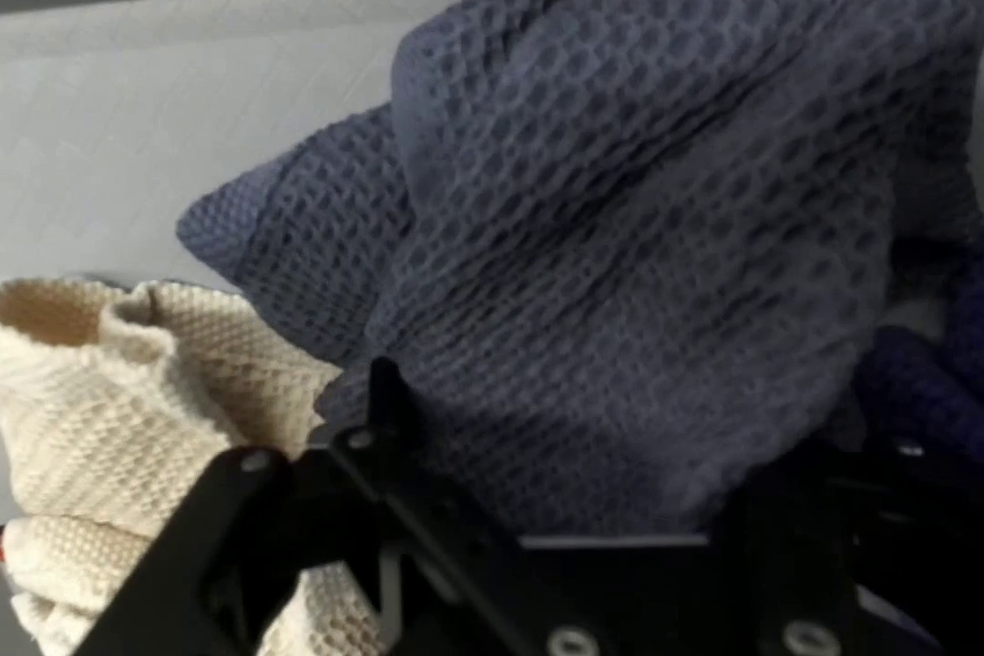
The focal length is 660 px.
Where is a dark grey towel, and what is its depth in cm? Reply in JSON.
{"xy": [593, 230], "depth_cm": 12.1}
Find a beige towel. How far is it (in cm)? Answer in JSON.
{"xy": [139, 379], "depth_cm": 14.3}
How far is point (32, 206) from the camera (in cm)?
17.3
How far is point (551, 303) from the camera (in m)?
0.12
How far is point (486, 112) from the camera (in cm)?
12.0
